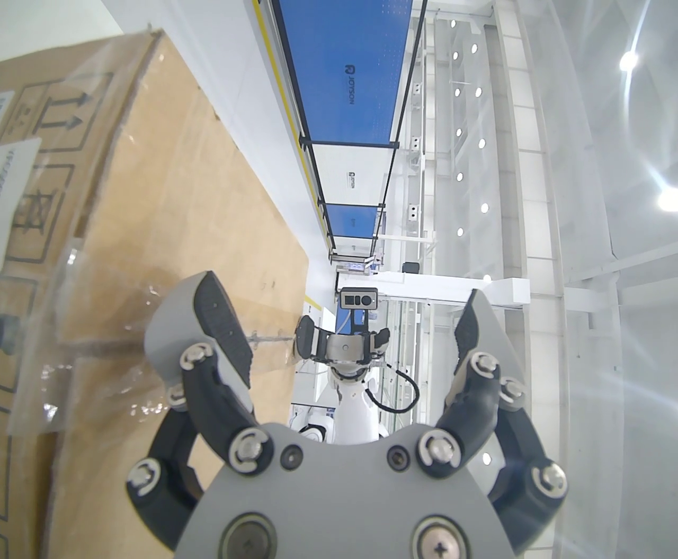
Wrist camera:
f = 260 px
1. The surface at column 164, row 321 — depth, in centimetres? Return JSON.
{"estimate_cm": 7.9}
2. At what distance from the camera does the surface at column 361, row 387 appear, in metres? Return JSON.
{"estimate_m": 0.434}
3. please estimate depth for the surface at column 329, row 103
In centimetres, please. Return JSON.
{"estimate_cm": 253.2}
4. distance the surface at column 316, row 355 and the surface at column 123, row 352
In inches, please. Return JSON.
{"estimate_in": 11.4}
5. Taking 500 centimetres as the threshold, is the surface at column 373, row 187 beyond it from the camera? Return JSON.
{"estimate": false}
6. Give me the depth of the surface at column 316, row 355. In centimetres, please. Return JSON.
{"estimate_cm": 36.6}
